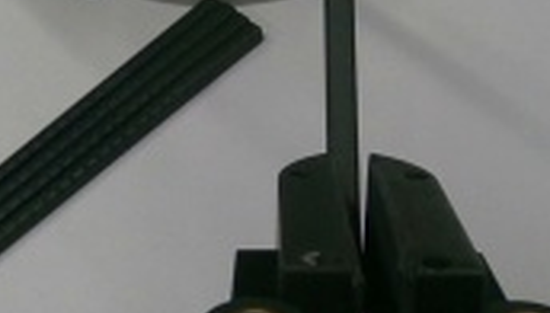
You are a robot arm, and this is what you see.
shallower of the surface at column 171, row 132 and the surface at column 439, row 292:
the surface at column 439, row 292
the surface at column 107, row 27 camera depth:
24.0 cm
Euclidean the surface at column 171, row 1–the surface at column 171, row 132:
5.6 cm
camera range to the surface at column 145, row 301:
18.4 cm
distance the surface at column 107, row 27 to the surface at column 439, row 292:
19.3 cm
